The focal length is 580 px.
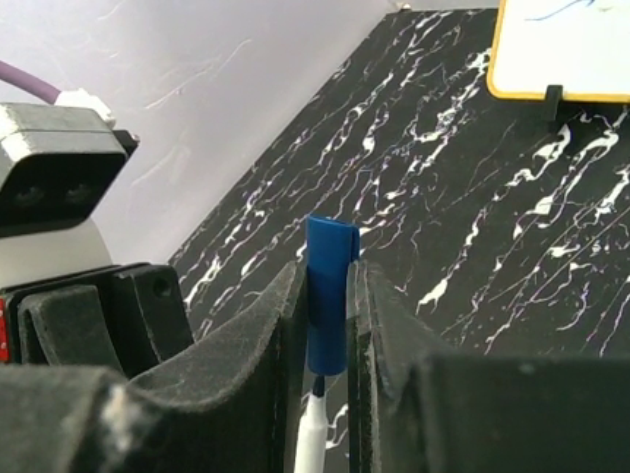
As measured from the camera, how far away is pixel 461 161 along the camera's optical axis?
0.529 metres

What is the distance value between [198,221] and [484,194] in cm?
40.1

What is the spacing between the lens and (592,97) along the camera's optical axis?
1.438 ft

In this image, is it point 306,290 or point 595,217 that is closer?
point 306,290

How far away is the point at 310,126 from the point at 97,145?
1.841 ft

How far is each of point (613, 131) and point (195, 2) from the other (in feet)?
1.659

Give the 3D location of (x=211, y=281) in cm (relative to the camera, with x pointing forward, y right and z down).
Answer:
(65.1, -11.4, 4.9)

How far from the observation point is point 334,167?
2.128 ft

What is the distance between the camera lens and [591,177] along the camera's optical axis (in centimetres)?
43.0

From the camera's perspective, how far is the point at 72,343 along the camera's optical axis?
0.187 m

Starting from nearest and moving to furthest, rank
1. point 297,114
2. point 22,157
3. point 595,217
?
point 22,157, point 595,217, point 297,114

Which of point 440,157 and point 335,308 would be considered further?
point 440,157

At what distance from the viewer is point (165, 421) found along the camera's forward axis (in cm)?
3.9

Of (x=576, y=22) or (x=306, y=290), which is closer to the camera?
(x=306, y=290)

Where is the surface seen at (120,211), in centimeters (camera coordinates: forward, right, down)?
(72.4, -23.7, -3.1)

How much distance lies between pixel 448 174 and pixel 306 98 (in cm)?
32.6

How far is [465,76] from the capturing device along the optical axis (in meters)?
0.610

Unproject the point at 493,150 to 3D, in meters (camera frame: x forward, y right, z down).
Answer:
(0.513, 0.164, -0.079)

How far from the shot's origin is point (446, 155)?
54.8 centimetres

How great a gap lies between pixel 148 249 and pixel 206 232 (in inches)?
3.47

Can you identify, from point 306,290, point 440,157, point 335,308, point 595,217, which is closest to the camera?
point 306,290

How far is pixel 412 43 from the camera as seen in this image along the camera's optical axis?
724mm
